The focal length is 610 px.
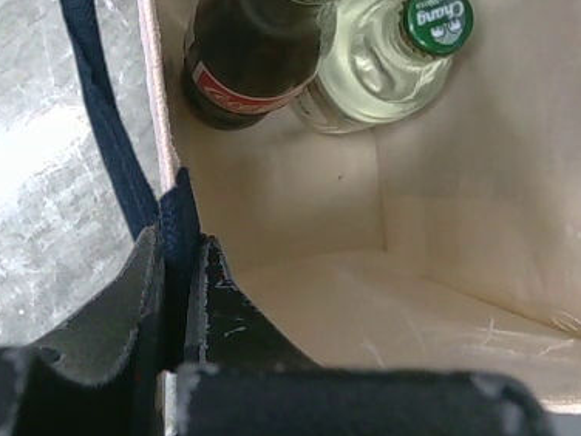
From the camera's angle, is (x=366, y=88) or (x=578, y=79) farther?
(x=366, y=88)

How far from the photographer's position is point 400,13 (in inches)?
8.99

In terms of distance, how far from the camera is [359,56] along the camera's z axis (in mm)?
260

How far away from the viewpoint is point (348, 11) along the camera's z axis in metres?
0.263

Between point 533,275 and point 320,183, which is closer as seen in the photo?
point 533,275

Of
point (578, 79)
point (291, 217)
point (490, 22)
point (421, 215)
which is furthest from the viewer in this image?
point (291, 217)

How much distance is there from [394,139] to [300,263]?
0.092 metres

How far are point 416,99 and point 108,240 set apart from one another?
0.678 ft

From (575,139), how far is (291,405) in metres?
0.217

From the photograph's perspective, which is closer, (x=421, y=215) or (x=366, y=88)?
(x=366, y=88)

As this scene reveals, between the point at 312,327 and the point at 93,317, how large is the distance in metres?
0.174

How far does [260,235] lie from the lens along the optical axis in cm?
37.1

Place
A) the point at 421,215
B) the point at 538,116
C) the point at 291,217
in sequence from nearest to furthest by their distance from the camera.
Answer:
1. the point at 538,116
2. the point at 421,215
3. the point at 291,217

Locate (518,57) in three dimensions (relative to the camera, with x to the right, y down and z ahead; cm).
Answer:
(9.0, -6.4, 25.0)

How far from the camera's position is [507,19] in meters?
0.255

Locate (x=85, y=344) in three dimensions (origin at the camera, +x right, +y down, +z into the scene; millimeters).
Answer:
(-27, 17, 79)

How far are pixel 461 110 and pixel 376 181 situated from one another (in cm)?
10.1

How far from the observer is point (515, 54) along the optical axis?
0.827 ft

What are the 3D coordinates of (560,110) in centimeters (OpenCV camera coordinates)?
(9.7, -3.9, 22.9)

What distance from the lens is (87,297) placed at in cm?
37.1

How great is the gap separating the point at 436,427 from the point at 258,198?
338 mm

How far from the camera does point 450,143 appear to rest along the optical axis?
0.307 m

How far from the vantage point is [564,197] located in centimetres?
22.9
